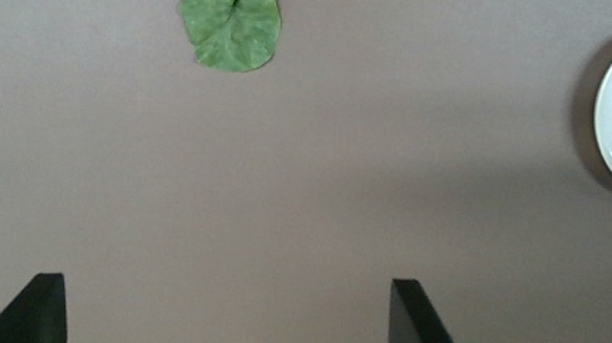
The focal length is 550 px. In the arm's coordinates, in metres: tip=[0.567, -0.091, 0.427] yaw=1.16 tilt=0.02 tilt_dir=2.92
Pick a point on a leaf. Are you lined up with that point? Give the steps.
Leaf: at (232, 19)
Spot straight below the gripper: (256, 128)
Offset right in the picture ≈ -0.022 m
Offset up in the picture ≈ 0.117 m
Picture right, in the arm's axes = (cos(yaw), sin(yaw)) = (cos(1.16), sin(1.16)) = (0.399, 0.917)
Picture up, in the arm's axes = (-sin(yaw), cos(yaw)) = (-0.917, 0.399)
Move = offset right · picture right + offset up · picture up = -0.022 · (0.399, 0.917) + 0.117 · (-0.917, 0.399) = (-0.116, 0.027) m
New position = tip + move = (0.567, -0.091) + (-0.116, 0.027) = (0.451, -0.064) m
Distance to move = √((-0.116)² + 0.027²) = 0.119 m
Lined up (within 0.02 m)? 0.119 ≥ 0.02, so no
